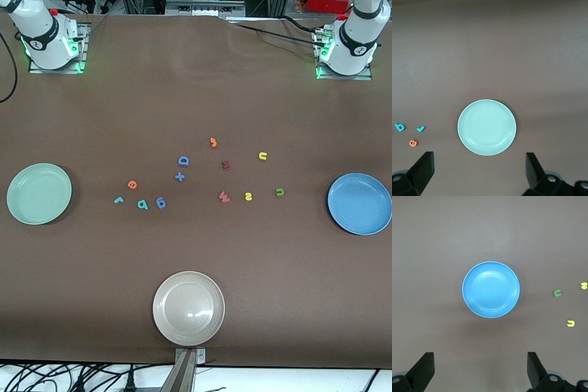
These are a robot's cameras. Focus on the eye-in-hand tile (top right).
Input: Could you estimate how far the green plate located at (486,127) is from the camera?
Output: approximately 21.9 in
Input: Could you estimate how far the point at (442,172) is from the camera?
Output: approximately 23.5 in
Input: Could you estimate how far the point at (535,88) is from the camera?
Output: approximately 20.9 in
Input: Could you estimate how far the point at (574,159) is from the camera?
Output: approximately 22.1 in
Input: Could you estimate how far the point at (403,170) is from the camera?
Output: approximately 23.7 in
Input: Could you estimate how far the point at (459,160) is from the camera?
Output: approximately 23.0 in
